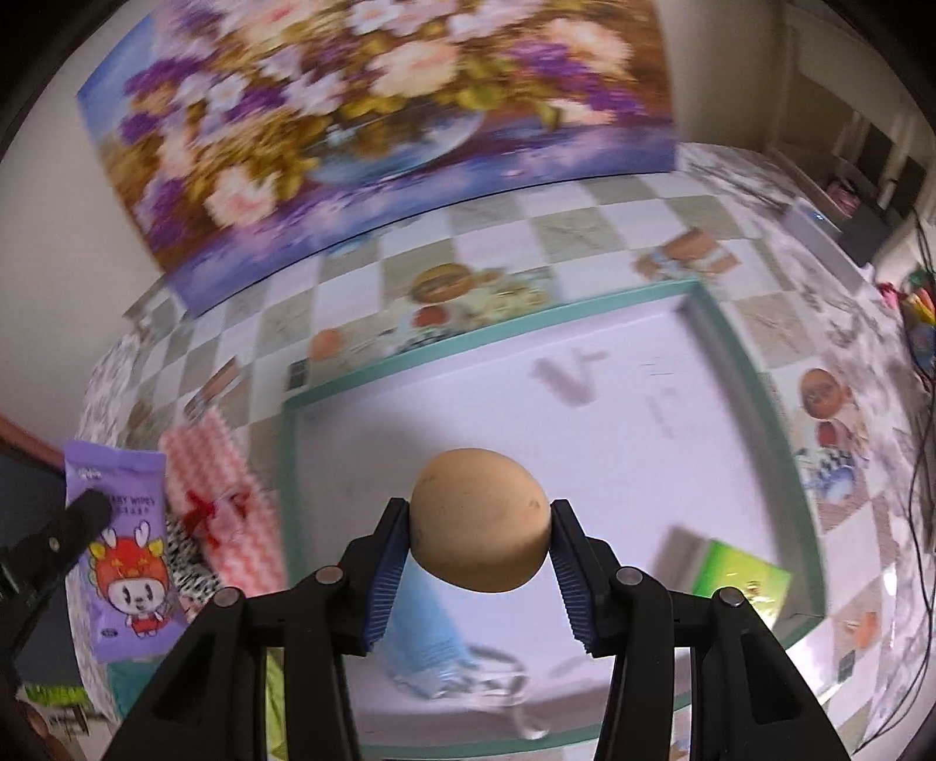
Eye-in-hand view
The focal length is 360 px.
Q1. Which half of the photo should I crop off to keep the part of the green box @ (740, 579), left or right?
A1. Left.

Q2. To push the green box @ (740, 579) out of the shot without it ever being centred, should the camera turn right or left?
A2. Left.

